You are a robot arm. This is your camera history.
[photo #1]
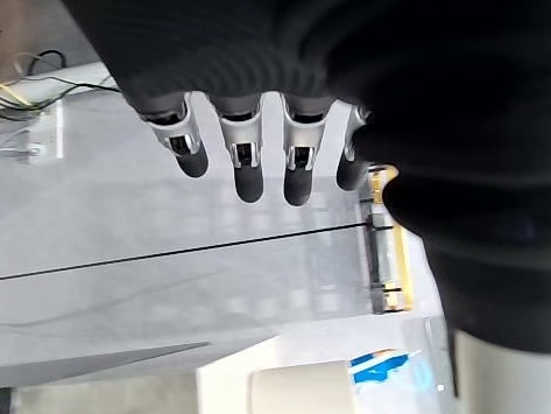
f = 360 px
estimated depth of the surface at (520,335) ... 2.6 in
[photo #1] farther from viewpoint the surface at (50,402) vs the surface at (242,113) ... the surface at (50,402)
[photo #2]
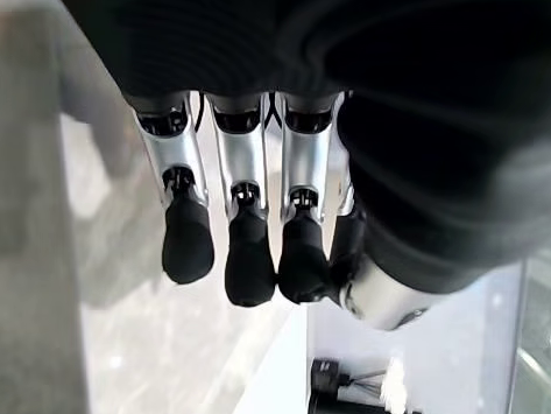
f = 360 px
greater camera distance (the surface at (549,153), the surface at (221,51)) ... the surface at (221,51)
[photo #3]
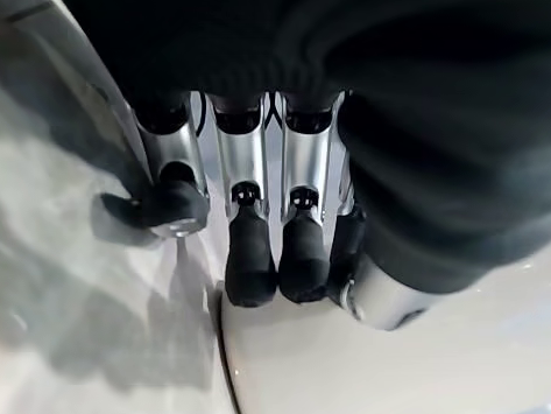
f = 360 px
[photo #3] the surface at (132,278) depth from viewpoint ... 3.9 in
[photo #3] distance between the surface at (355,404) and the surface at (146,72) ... 5.2 in
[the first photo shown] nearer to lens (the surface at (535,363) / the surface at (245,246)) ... the surface at (535,363)
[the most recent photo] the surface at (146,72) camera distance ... 3.3 in
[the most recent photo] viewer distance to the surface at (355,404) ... 5.3 in
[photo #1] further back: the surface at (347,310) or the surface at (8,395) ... the surface at (347,310)
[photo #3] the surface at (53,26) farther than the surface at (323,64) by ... 1.0 in
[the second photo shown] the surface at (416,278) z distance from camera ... 3.1 in
